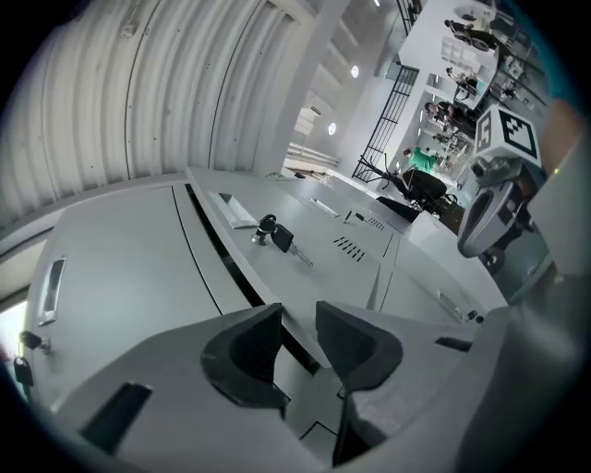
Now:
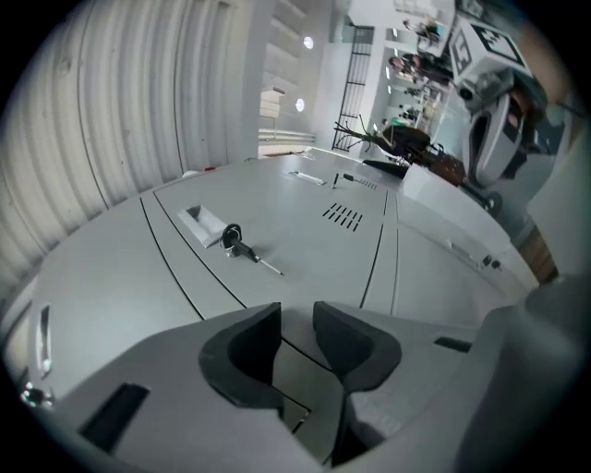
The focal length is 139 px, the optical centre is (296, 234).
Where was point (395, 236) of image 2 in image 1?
[389, 277]
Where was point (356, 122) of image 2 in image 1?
[380, 158]
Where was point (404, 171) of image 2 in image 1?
[415, 216]
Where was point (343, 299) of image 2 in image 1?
hidden
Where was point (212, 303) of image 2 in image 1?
[229, 297]
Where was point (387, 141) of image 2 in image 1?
[405, 184]
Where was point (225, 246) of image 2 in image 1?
moved
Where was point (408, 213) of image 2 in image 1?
[407, 259]
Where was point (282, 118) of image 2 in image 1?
[312, 137]
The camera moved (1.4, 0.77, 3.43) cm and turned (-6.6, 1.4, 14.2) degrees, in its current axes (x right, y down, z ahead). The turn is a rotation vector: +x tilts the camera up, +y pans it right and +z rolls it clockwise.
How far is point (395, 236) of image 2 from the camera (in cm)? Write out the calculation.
In image 1: (389, 277)
Lens distortion: too large to triangulate
Estimated depth: about 21.7 cm
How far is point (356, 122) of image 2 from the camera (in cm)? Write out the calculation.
In image 1: (380, 158)
Lens distortion: too large to triangulate
Estimated depth: about 462.3 cm
